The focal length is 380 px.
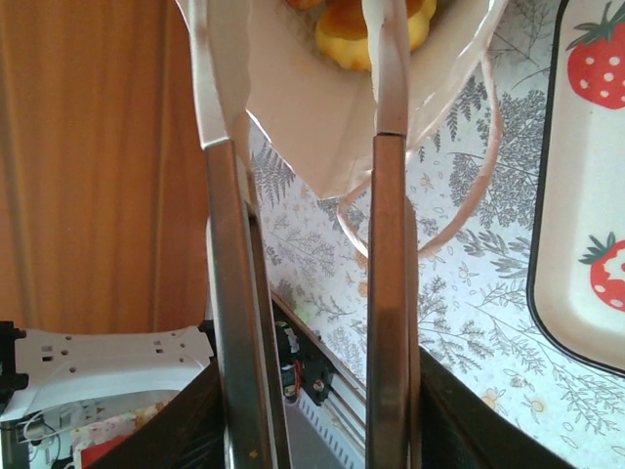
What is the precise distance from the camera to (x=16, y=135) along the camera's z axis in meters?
0.528

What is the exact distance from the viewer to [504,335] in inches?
12.23

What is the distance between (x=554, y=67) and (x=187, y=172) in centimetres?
59.5

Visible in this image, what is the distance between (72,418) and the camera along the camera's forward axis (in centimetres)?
75.4

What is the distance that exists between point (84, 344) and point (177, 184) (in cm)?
38.8

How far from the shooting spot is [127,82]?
58.0 cm

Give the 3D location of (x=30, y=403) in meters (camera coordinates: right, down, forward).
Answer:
(-0.242, 0.141, 0.321)

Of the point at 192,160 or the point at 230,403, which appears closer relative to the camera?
the point at 230,403

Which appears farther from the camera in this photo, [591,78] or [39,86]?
[39,86]

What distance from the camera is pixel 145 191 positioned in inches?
26.37

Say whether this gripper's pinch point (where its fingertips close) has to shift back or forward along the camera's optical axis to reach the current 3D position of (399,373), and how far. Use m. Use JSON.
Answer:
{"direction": "back", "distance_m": 0.023}

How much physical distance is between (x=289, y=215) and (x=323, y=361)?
210 millimetres

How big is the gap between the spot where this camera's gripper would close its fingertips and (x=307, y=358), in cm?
45.9

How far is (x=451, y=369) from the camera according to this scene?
0.354m

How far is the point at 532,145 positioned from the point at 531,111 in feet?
0.080

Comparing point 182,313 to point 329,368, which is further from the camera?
point 182,313

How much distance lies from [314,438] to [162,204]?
18.64 inches

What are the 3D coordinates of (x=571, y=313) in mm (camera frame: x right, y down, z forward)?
(180, 52, 263)

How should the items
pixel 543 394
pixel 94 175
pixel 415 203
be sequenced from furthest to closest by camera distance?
pixel 94 175 → pixel 415 203 → pixel 543 394

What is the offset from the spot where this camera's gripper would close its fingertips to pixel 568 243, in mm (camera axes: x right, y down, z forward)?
(175, -28, 166)

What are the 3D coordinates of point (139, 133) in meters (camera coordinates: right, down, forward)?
(-0.287, -0.172, 0.621)

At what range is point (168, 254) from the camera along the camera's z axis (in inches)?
29.52

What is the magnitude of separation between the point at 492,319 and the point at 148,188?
58.5 centimetres

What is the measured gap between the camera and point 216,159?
3.21 inches

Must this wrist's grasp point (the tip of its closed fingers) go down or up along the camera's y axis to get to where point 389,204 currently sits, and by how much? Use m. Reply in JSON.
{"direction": "up", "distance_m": 0.039}

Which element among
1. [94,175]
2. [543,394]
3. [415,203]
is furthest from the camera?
[94,175]

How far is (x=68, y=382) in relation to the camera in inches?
13.49
